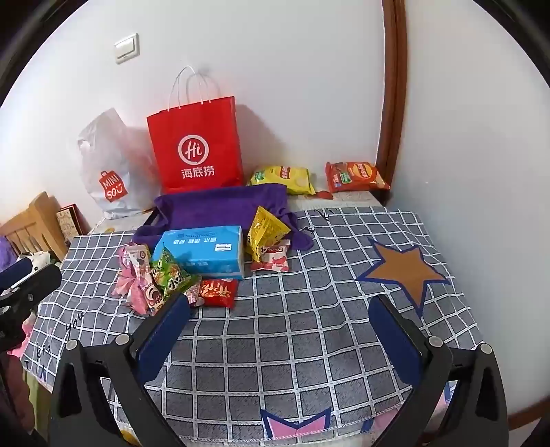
Prompt: Give the depth of the spot at (113, 236) relative to the camera. Use cm. Roughly is fine.
Response: 43 centimeters

Prompt: The spot at (402, 117): less than 30 centimeters from camera?
Response: no

Prompt: what depth is the spot at (431, 141) at
Use cm. Roughly is fine.
Response: 41 centimeters

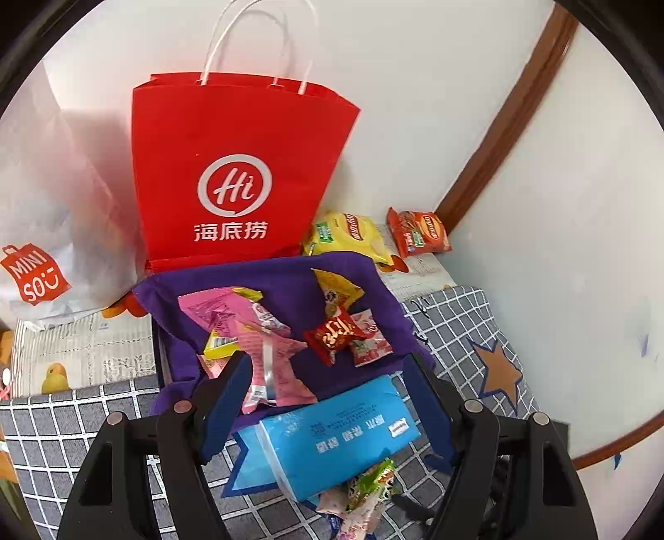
Prompt: Give the depth of the spot at (440, 436) relative to the camera. Use cm. Roughly is fine.
Response: 7 centimeters

Prompt: The spot at (372, 381): less than 17 centimeters from camera?
Response: no

Prompt: what depth is the spot at (306, 455) at
Use cm. Roughly is fine.
Response: 19 centimeters

